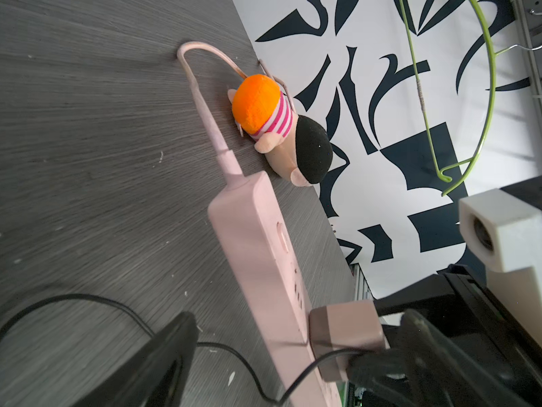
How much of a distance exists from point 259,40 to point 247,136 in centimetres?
28.0

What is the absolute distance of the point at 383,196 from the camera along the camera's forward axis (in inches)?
19.97

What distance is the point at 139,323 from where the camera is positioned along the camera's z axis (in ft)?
0.537

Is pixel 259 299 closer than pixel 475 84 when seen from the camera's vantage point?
Yes

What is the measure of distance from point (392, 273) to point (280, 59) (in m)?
0.561

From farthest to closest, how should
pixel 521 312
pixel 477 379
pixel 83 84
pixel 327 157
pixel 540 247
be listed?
1. pixel 327 157
2. pixel 83 84
3. pixel 521 312
4. pixel 540 247
5. pixel 477 379

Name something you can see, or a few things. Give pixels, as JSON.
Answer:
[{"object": "thin black cable", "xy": [79, 296]}]

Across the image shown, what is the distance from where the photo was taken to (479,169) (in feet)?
1.344

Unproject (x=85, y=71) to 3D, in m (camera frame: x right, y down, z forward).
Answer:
(-0.138, -0.094, 0.183)

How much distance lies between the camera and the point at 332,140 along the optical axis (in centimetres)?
51.0

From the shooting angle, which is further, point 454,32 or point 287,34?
point 287,34

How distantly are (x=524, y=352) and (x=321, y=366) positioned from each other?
109 mm

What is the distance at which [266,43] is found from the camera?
49.4 cm

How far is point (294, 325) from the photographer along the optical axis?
0.125 m

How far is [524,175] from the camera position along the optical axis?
1.263 feet

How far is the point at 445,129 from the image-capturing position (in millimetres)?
409

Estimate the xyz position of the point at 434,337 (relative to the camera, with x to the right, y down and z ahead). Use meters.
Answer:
(0.054, 0.041, 0.071)

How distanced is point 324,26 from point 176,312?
0.518 m
